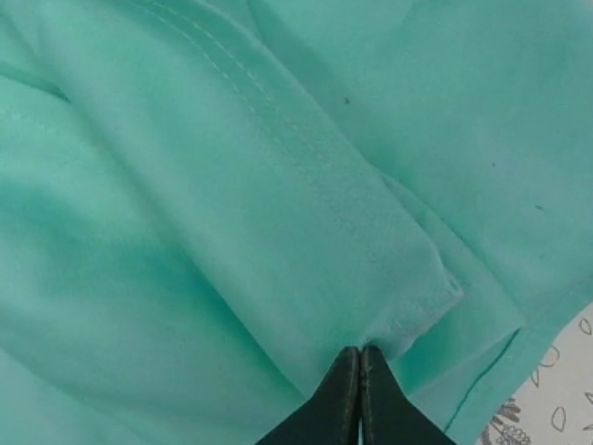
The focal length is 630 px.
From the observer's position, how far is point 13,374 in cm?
21.1

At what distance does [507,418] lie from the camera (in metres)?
0.20

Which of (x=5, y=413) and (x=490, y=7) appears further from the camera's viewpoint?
(x=5, y=413)

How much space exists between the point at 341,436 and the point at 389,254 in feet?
0.26

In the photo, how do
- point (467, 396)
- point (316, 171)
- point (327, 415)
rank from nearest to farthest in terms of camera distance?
point (327, 415)
point (316, 171)
point (467, 396)

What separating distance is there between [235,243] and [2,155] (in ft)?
0.25

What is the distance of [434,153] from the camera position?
190mm

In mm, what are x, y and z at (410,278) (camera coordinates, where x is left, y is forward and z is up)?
(-30, 161, -15)

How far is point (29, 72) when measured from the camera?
0.644ft

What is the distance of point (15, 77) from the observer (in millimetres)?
198

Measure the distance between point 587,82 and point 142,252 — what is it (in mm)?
142

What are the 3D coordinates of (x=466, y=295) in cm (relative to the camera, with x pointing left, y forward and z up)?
(-5.1, 18.4, -2.2)

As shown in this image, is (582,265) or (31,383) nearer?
(582,265)

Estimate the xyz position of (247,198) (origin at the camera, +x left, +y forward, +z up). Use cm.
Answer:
(1.3, 17.5, 0.6)

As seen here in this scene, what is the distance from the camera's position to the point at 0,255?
19.7cm

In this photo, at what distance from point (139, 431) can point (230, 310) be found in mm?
55

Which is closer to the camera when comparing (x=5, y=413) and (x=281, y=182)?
(x=281, y=182)

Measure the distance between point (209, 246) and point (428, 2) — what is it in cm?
9.4

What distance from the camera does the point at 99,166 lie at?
0.19 meters

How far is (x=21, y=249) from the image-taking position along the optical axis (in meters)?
0.20

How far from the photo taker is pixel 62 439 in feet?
0.69

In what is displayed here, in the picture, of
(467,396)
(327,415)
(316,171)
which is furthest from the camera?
(467,396)
